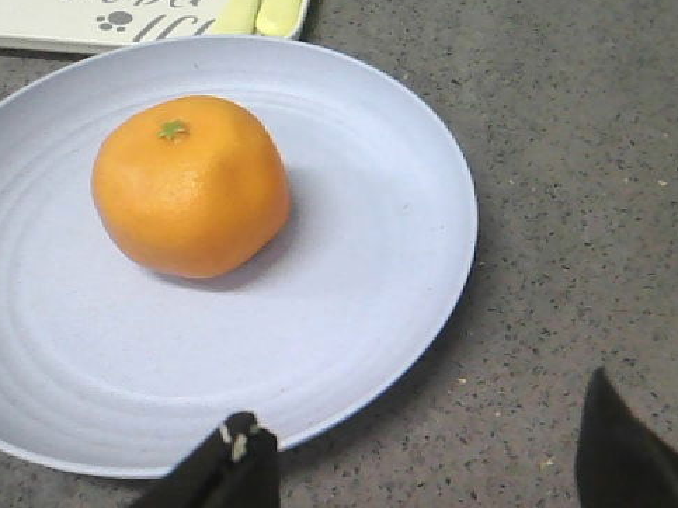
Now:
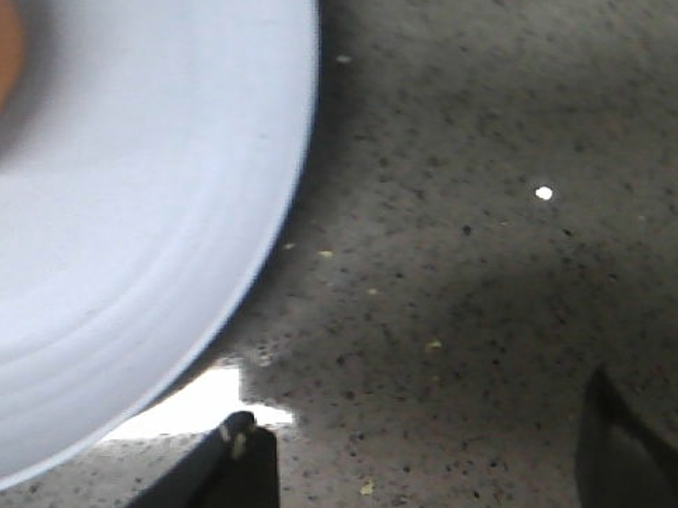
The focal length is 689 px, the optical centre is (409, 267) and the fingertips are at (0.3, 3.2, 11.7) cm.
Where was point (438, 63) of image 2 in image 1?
[548, 273]
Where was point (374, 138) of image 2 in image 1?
[501, 311]
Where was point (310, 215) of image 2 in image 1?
[452, 354]
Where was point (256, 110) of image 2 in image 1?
[427, 271]
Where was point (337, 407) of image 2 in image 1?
[462, 503]
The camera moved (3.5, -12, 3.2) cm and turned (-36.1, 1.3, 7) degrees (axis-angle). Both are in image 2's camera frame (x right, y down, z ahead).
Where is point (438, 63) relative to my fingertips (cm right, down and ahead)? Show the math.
Match in image 1: (548, 273)
Lens distortion: small
With the camera's turn undone = (548, 273) rotated by (36.1, -1.3, -7) degrees = (531, -247)
Shift in y = -247 − 63 = -310 px
Pixels from centre = -247 − 267 = -514 px
Depth = (focal length × move down − pixels from centre × move ahead) / shift = (689 × (-12) − (-514) × 3.2) / (-310) = (-8268 − (-1644.8)) / (-310) = -6623.2 / (-310) = 21.4 cm
Right of the camera = (x − centre x) × depth / focal length = (438 − 409) × 21.4 / 689 = 0.9 cm
Down from the camera = (y − centre y) × depth / focal length = (63 − 267) × 21.4 / 689 = -6.3 cm
From the fingertips = (right, down, depth) − fingertips = (0.9, -6.3, 21.4) − (0.3, 3.2, 11.7) = (0.6, -9.5, 9.7) cm
Between the fingers? no
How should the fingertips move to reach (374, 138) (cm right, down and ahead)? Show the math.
Match in image 1: (501, 311)
Lens distortion: small
With the camera's turn undone = (501, 311) rotated by (36.1, -1.3, -7) degrees = (475, -183)
Shift in y = -183 − 138 = -321 px
Pixels from centre = -183 − 267 = -450 px
Depth = (focal length × move down − pixels from centre × move ahead) / shift = (689 × (-12) − (-450) × 3.2) / (-321) = (-8268 − (-1440)) / (-321) = -6828 / (-321) = 21.3 cm
Right of the camera = (x − centre x) × depth / focal length = (374 − 409) × 21.3 / 689 = -1.1 cm
Down from the camera = (y − centre y) × depth / focal length = (138 − 267) × 21.3 / 689 = -4.0 cm
From the fingertips = (right, down, depth) − fingertips = (-1.1, -4.0, 21.3) − (0.3, 3.2, 11.7) = (-1.4, -7.2, 9.6) cm
Between the fingers? no
